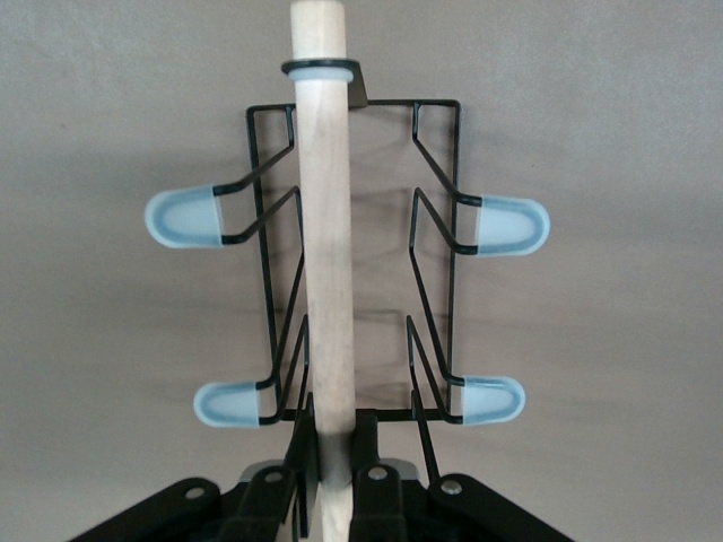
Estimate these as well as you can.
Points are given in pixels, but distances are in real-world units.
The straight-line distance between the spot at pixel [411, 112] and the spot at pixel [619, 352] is 0.232 metres.
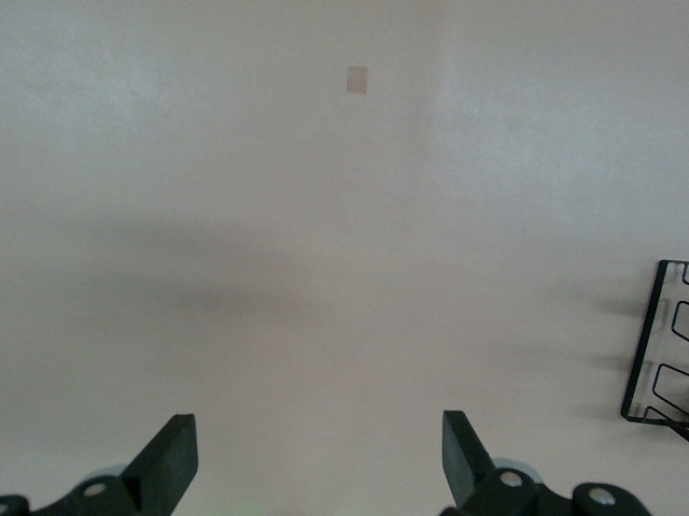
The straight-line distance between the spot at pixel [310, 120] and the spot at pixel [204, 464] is 0.506 metres.
